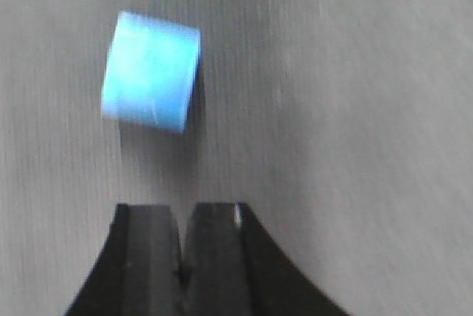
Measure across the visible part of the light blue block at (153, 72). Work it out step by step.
Physical size ~ 3.4 cm
Edge pixels: (107, 62), (193, 81)
Size in pixels = sqrt((193 - 107)**2 + (81 - 62)**2) = 88 px
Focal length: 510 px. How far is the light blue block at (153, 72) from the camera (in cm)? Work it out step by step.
Depth = focal length * physical size / size in pixels = 510 * 3.4 / 88 = 19.7 cm
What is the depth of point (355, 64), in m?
0.209
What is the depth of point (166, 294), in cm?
8.6
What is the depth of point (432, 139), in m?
0.209
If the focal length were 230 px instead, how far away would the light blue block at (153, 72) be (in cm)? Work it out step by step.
Depth = focal length * physical size / size in pixels = 230 * 3.4 / 88 = 8.9 cm
